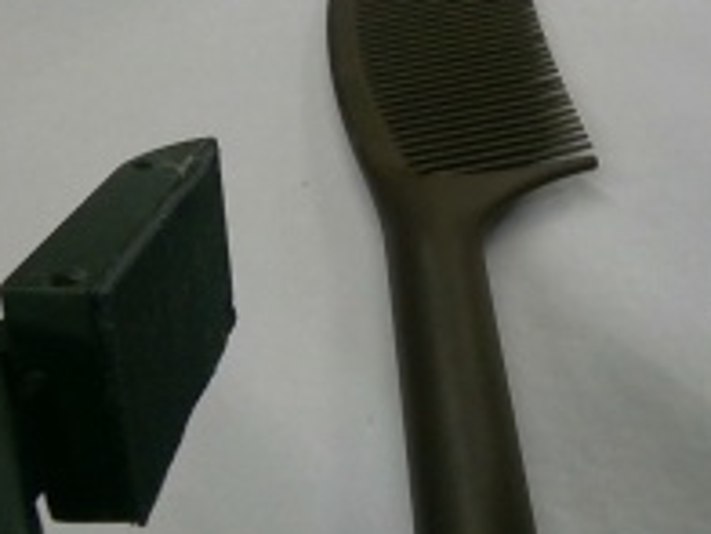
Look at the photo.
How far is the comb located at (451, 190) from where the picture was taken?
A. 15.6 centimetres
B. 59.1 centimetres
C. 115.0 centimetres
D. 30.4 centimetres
A.
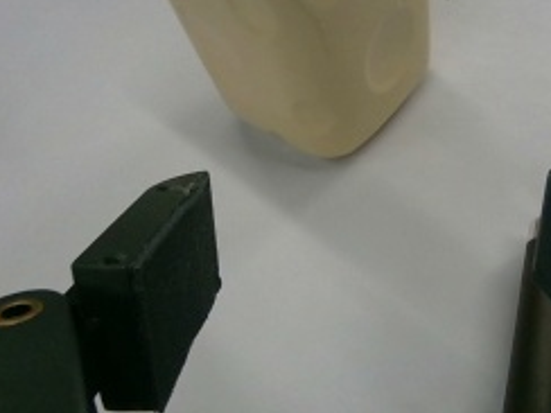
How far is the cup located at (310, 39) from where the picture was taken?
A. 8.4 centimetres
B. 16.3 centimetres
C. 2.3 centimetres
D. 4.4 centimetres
B.
